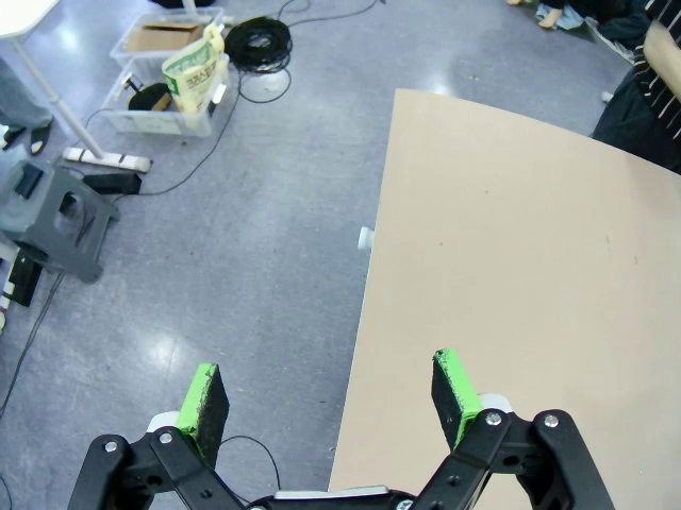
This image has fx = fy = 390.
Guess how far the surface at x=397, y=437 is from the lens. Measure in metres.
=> approx. 0.37 metres
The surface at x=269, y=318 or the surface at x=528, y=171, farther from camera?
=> the surface at x=269, y=318
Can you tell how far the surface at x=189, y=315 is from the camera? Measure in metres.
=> approx. 1.32 metres
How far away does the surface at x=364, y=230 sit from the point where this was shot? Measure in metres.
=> approx. 1.33 metres
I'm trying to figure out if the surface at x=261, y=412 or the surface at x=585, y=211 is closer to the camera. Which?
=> the surface at x=585, y=211
